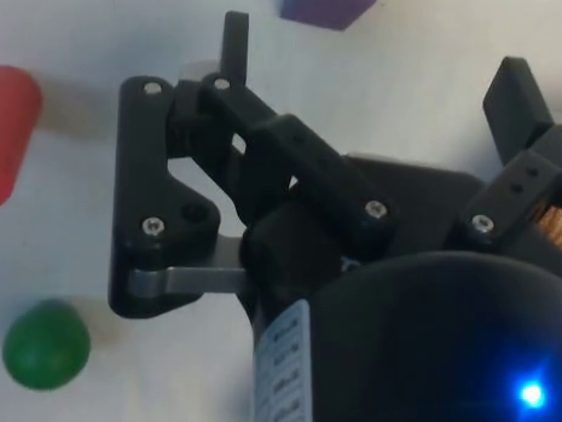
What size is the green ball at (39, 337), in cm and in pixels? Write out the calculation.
True span: about 4.2 cm
Opposite edges: (24, 313), (67, 382)
Span in pixels = sqrt((67 - 24)^2 + (382 - 313)^2) = 81 px
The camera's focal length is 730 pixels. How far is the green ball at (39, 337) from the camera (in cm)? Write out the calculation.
Distance from the camera = focal length * true span / span in pixels = 730 * 4.2 / 81 = 37.9 cm
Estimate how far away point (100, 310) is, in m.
0.41
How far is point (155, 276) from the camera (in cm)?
14.3
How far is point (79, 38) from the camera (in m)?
0.31
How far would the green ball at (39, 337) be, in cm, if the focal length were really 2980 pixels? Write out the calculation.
Distance from the camera = focal length * true span / span in pixels = 2980 * 4.2 / 81 = 154.5 cm
